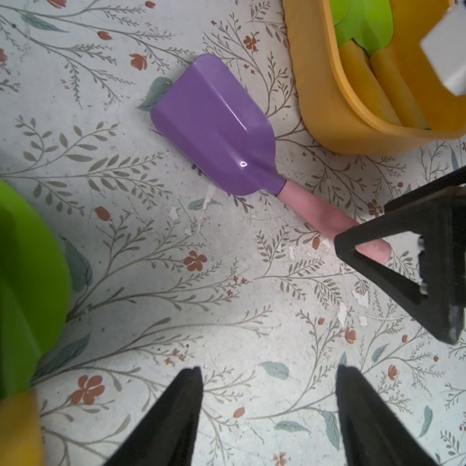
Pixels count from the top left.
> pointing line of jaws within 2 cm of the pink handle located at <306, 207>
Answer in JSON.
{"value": false}
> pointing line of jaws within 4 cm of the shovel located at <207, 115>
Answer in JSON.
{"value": false}
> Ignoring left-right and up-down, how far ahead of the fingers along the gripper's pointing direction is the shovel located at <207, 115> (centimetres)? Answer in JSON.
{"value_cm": 13}
